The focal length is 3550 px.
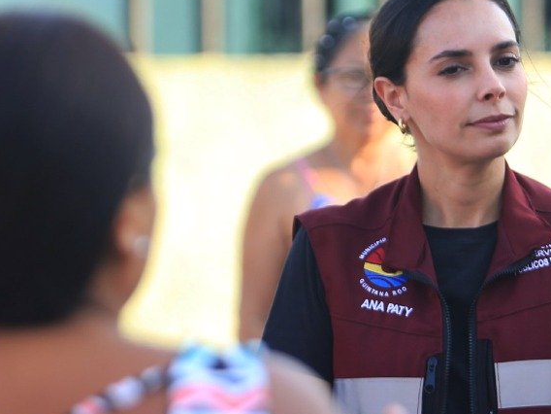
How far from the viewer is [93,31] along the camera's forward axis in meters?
3.59

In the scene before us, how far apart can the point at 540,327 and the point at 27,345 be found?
3.35 meters

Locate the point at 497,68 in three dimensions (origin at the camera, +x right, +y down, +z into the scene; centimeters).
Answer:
(46, -29, 744)

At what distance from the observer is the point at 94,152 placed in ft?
11.3

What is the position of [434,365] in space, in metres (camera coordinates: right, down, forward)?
(0.30, 0.30, 6.75)

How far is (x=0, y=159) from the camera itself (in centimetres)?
338

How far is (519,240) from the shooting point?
6.87m

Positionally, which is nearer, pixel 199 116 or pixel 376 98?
pixel 376 98

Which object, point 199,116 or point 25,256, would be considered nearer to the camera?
point 25,256

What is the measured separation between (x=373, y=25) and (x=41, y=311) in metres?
4.44

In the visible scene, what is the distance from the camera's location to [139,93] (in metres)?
3.57

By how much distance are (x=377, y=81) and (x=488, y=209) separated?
0.74m

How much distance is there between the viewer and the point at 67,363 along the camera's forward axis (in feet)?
11.4

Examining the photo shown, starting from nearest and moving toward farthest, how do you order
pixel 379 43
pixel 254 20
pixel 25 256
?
1. pixel 25 256
2. pixel 379 43
3. pixel 254 20

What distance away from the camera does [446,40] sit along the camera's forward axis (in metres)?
7.47

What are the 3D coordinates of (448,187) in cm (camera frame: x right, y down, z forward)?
(35, -4, 718)

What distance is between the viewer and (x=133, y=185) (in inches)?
139

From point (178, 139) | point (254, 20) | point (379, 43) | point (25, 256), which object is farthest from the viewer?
point (254, 20)

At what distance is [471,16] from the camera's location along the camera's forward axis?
7.50m

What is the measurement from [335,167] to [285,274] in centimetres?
399

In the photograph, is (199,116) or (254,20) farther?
(254,20)

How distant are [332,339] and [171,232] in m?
12.3

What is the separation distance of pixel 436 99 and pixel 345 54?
3.85 metres
